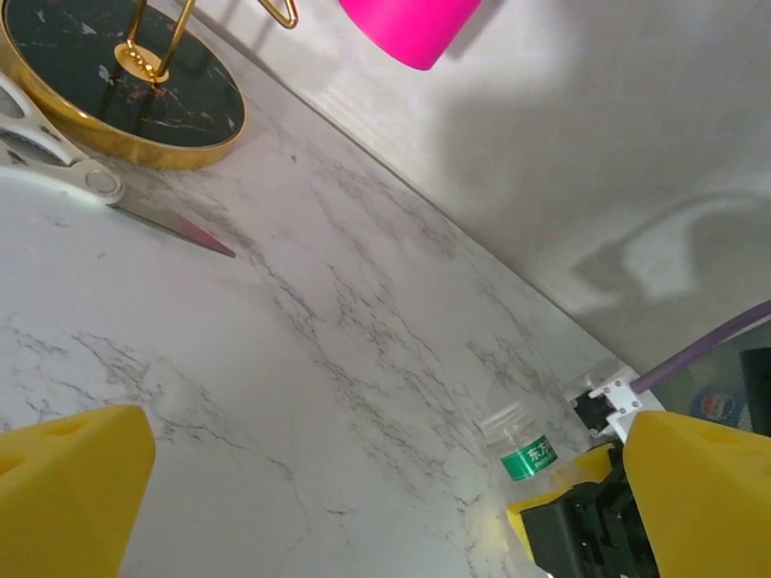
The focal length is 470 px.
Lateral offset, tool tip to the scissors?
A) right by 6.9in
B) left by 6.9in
B

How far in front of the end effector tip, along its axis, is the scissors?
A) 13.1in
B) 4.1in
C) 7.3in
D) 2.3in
C

